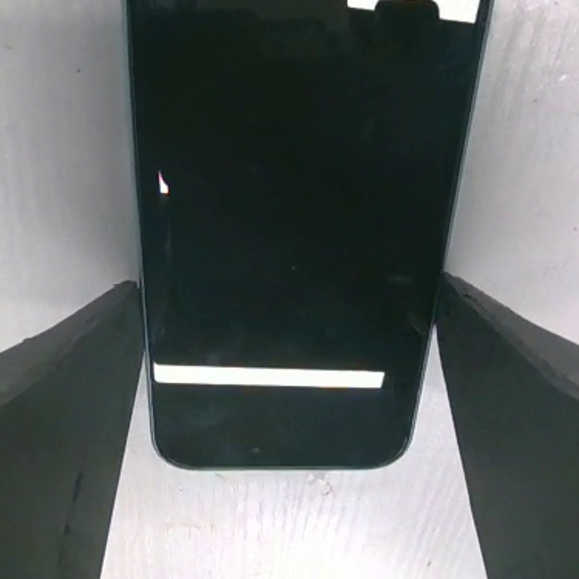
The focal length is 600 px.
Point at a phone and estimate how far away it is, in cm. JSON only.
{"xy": [309, 8], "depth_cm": 11.8}
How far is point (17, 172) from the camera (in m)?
0.14
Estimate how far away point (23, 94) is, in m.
0.13
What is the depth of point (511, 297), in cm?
15.5
